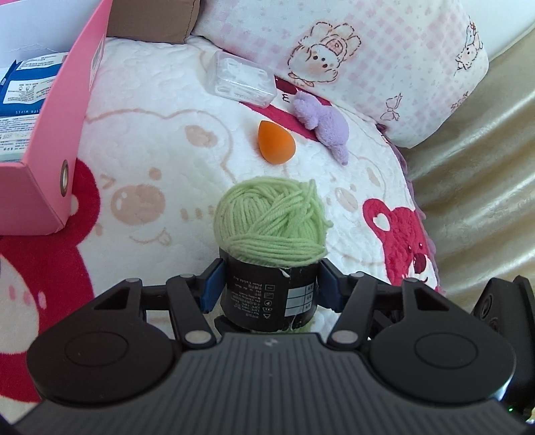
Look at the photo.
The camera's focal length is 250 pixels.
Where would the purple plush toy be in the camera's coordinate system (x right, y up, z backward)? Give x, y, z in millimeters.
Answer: 80, 114, -337
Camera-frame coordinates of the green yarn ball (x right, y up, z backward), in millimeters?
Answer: 1, -6, -123
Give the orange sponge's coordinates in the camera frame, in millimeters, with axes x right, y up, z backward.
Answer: 7, 70, -269
